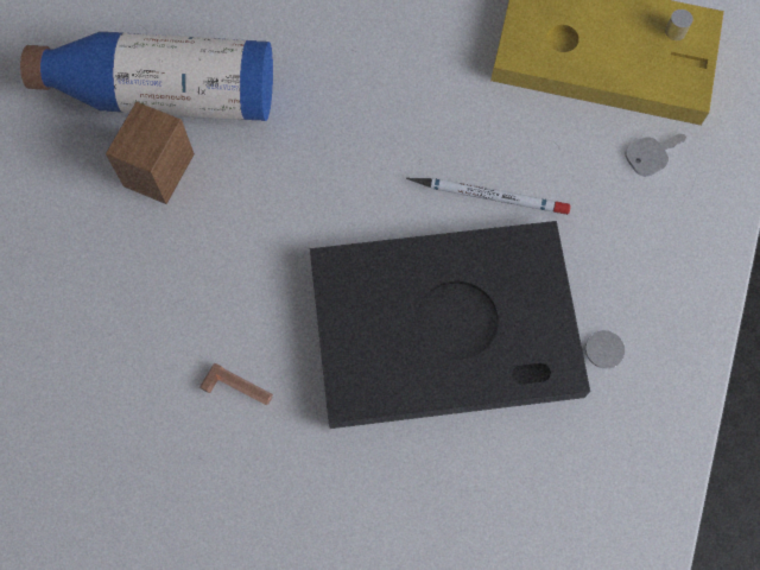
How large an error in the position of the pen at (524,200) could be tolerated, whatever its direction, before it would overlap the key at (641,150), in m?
0.055
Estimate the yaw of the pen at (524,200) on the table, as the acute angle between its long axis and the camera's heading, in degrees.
80
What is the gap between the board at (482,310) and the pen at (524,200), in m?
0.013
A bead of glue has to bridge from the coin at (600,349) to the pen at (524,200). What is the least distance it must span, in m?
0.084
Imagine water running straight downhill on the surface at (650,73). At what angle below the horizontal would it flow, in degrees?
0
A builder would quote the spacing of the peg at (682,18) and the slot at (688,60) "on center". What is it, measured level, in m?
0.025
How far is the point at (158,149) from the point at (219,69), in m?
0.068
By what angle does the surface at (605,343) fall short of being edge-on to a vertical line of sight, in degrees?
90
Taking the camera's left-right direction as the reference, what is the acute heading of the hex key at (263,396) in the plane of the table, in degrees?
28
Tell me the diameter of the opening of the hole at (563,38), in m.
0.023
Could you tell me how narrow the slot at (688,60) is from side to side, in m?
0.008
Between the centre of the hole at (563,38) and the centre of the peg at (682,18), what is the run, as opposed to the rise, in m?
0.081
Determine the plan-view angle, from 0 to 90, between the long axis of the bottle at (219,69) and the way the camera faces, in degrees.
88
